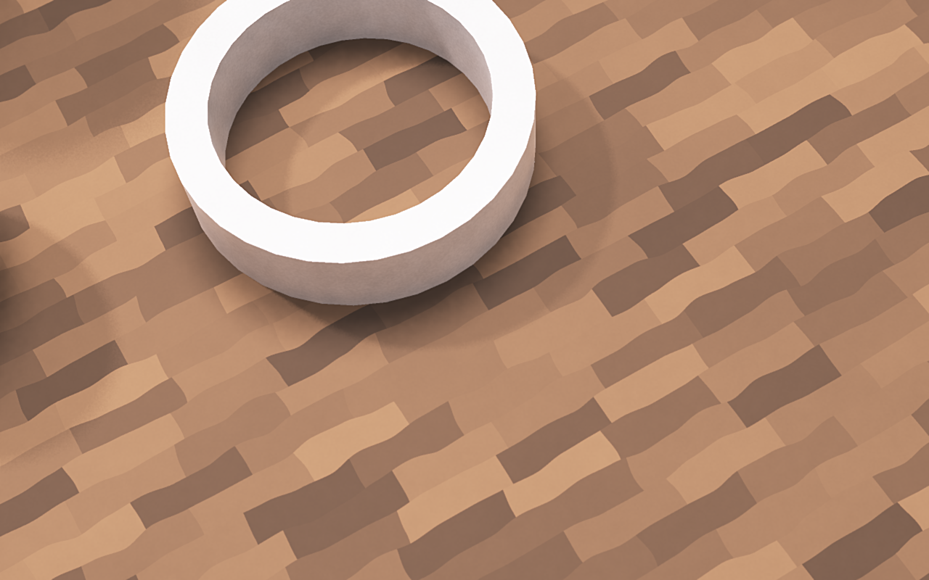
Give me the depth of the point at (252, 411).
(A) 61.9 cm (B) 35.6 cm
B
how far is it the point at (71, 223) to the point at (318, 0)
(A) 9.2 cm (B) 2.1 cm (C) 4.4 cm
A
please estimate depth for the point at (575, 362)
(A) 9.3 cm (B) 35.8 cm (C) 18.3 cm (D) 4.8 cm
B
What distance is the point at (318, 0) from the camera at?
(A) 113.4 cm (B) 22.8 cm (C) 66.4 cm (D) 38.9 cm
D
